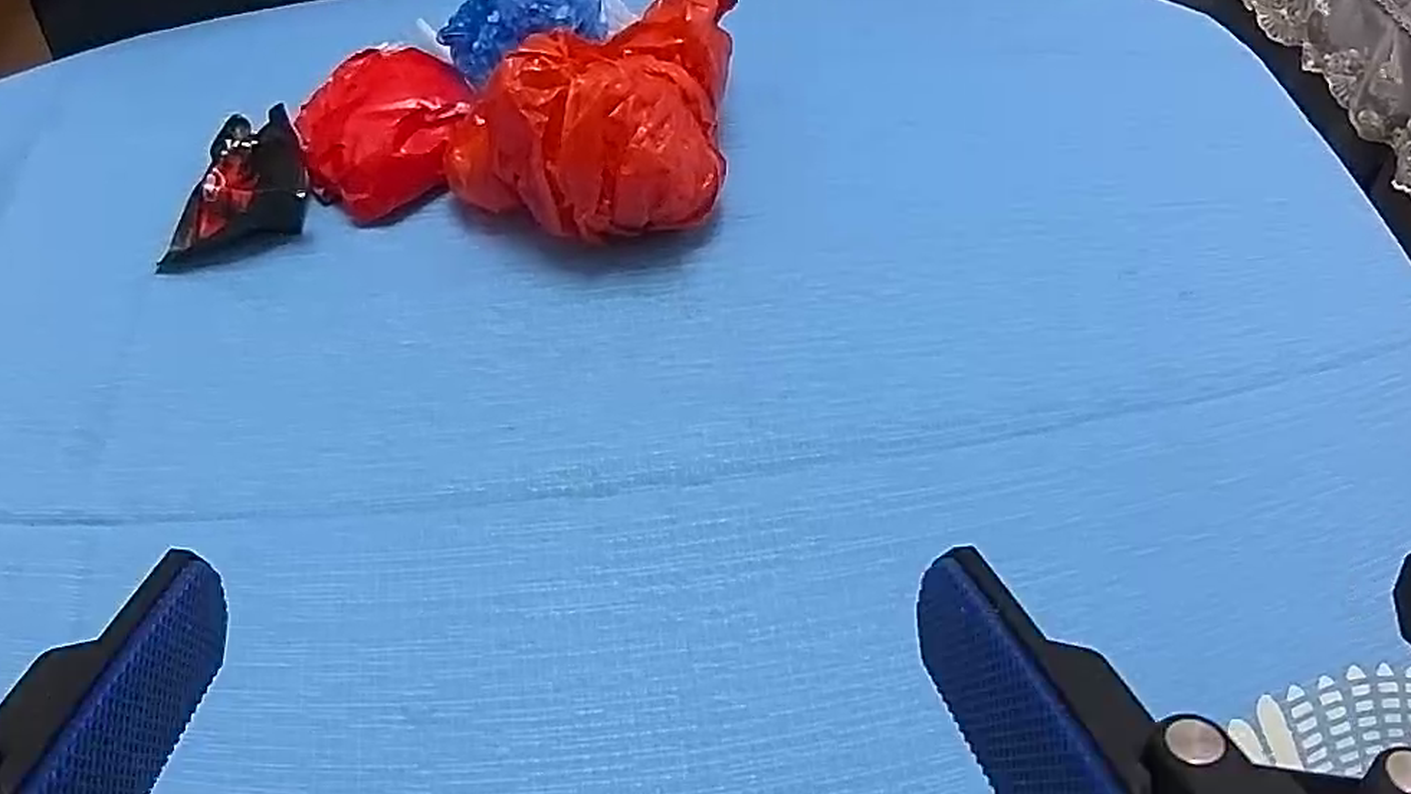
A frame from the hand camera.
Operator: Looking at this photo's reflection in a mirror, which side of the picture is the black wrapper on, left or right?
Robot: right
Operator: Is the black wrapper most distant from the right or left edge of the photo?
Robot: right
